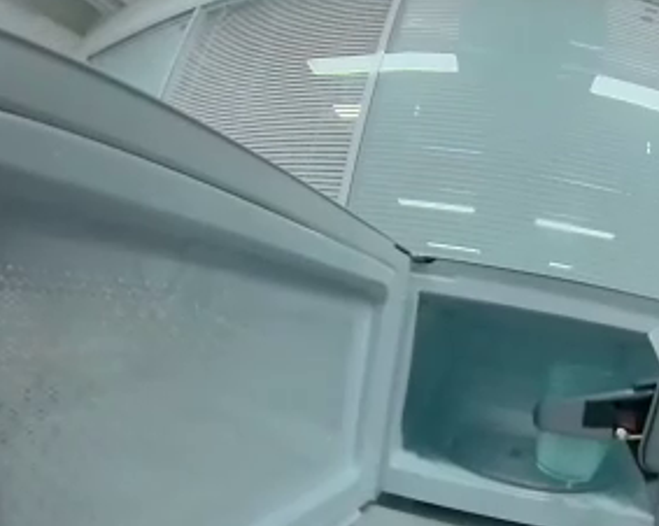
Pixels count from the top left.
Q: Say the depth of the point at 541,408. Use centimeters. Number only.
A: 21.8
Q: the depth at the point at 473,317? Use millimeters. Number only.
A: 333
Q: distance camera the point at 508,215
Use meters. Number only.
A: 0.949
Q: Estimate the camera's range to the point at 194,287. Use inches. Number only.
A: 6.2
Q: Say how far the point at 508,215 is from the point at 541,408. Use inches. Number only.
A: 33.4
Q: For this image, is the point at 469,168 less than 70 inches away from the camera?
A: Yep
